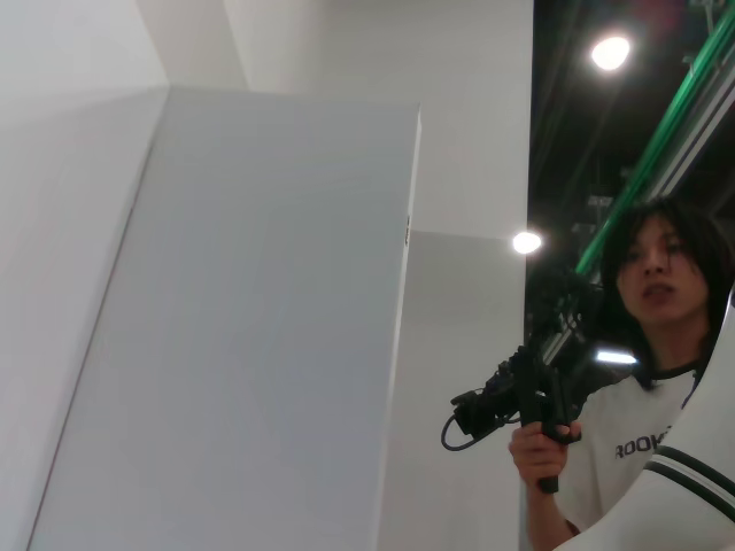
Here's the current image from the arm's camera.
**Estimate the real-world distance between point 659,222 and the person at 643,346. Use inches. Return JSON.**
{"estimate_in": 8.1}

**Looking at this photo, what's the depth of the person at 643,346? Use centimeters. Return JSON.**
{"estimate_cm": 116.7}

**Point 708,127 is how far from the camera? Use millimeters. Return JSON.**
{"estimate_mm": 3127}

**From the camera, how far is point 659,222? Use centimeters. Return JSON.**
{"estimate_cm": 114.0}

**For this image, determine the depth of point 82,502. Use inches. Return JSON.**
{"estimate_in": 31.8}

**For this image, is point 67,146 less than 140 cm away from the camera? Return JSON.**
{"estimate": true}

